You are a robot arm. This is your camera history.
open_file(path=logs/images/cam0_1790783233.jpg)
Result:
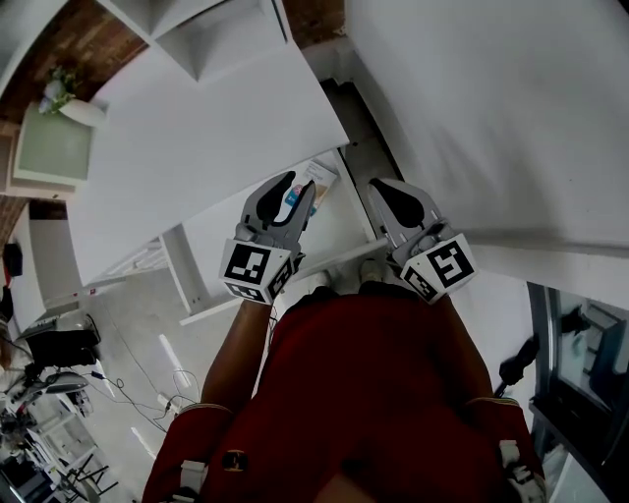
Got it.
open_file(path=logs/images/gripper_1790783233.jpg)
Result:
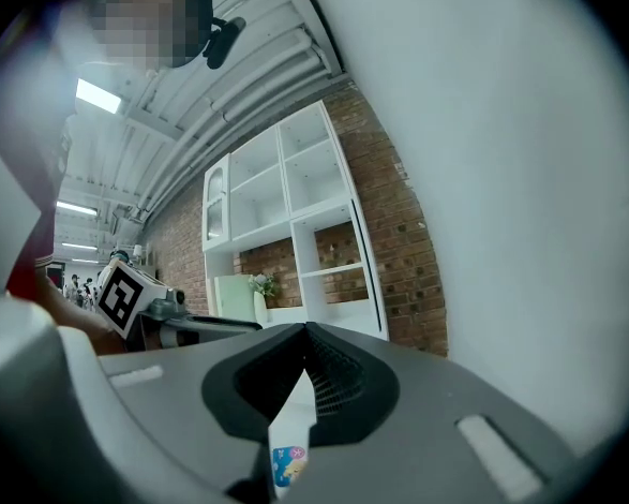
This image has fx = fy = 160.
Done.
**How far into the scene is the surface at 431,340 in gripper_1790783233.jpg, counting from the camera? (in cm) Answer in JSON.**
{"answer_cm": 69.0}

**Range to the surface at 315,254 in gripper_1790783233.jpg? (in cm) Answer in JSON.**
{"answer_cm": 84.7}

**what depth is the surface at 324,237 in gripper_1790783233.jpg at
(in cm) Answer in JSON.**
{"answer_cm": 96.2}

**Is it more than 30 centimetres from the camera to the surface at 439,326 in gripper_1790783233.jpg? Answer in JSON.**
{"answer": true}

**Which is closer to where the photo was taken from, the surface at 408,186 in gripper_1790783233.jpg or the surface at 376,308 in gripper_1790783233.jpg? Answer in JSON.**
{"answer": "surface at 376,308 in gripper_1790783233.jpg"}

